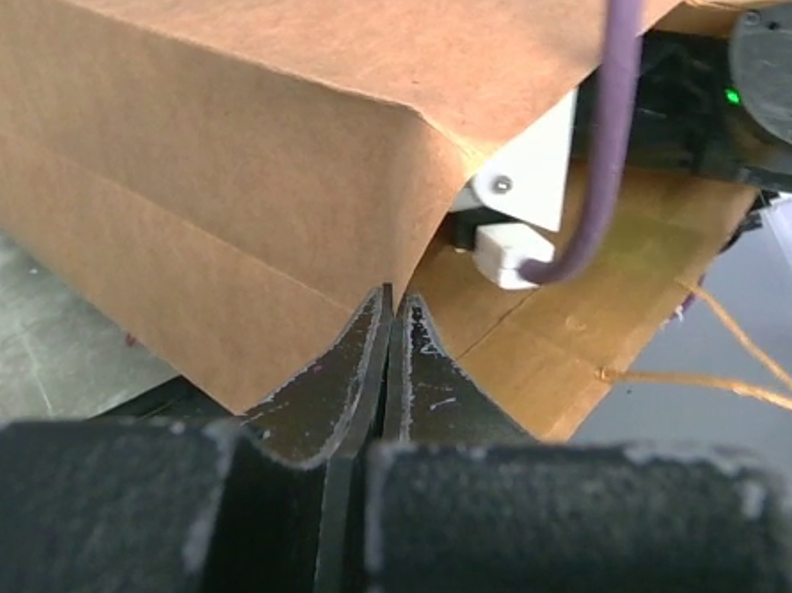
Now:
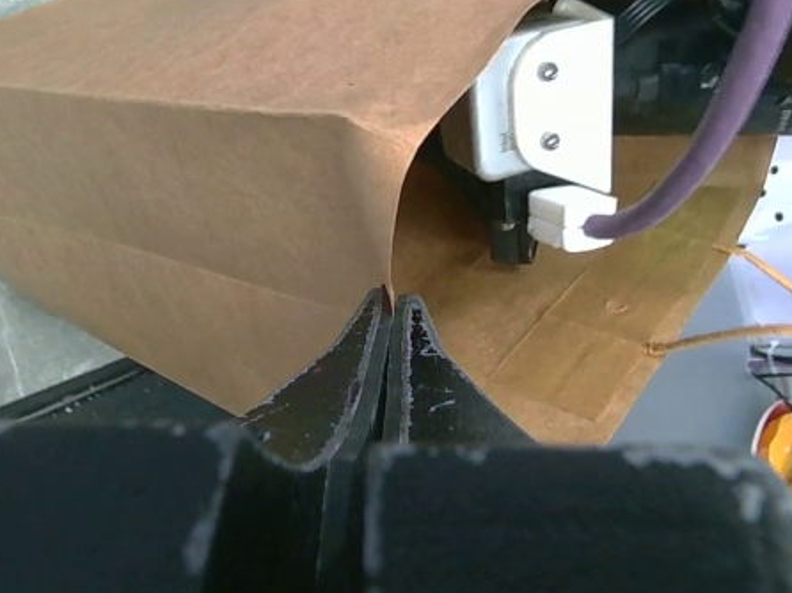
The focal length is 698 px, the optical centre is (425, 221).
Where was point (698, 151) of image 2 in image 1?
moved
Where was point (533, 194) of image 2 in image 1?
moved
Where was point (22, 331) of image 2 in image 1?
[53, 368]
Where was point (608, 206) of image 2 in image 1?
moved
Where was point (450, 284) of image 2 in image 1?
hidden
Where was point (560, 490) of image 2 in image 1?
on the gripper
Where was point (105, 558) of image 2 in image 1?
on the gripper
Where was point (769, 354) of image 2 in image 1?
out of view
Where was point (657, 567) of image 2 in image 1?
on the gripper
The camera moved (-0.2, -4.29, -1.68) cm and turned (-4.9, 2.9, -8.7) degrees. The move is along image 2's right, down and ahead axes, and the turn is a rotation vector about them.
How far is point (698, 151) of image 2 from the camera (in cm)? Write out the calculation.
In image 1: it moved, so can't triangulate
Depth ≈ 14.6 cm
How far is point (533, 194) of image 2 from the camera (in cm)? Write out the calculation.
In image 1: it moved, so can't triangulate
Depth ≈ 20.2 cm
